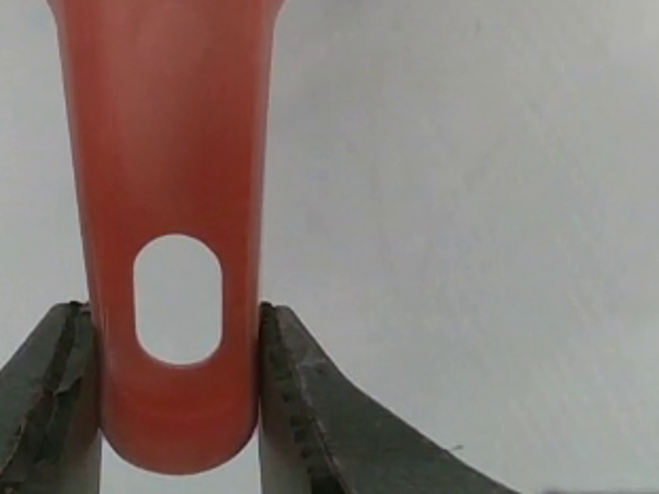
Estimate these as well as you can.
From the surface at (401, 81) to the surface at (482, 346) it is 3.4 inches.
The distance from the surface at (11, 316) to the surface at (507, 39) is 8.3 inches.
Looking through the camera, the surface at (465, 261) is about 11.7 inches away.
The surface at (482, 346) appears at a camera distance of 11.9 inches.
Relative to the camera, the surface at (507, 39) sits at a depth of 10.7 inches.
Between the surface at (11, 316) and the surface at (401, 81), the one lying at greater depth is the surface at (11, 316).
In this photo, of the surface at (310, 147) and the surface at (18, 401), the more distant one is the surface at (310, 147).
